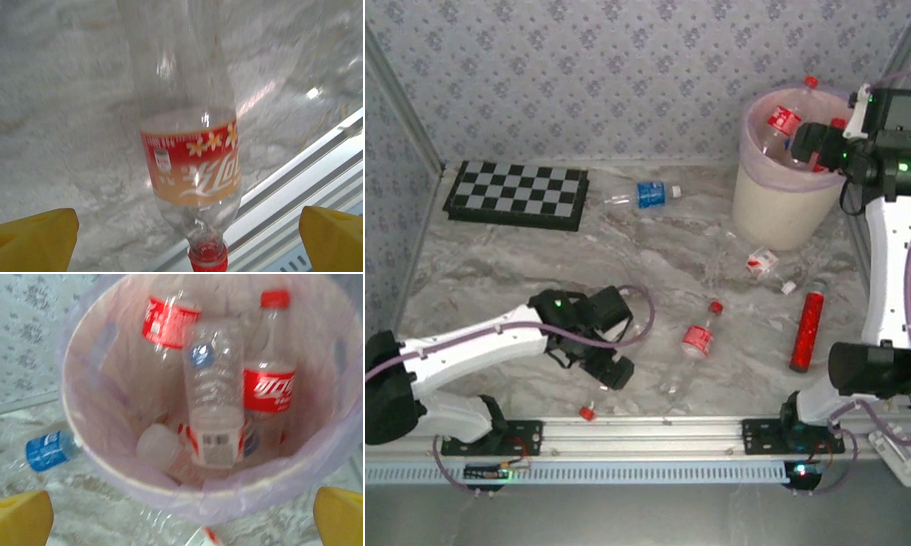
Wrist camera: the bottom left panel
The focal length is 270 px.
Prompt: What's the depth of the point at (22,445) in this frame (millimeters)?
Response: 581 mm

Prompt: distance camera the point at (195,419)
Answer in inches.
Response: 12 in

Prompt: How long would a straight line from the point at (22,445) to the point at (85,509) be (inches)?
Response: 9 in

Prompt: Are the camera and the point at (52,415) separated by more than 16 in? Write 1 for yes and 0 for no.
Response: 1

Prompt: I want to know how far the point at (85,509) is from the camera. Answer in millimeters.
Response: 494 mm

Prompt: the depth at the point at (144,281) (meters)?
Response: 0.30 m

